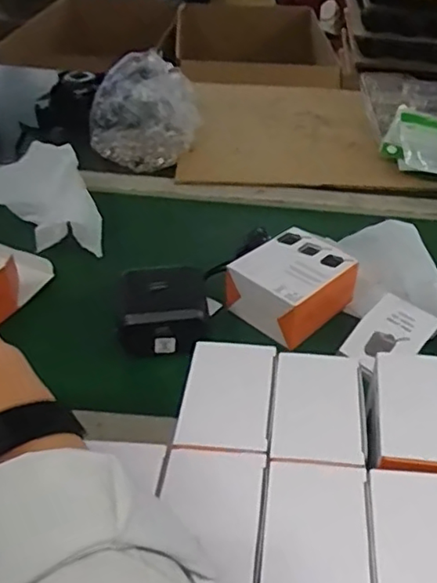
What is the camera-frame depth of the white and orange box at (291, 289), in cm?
67.3
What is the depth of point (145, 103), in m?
0.896
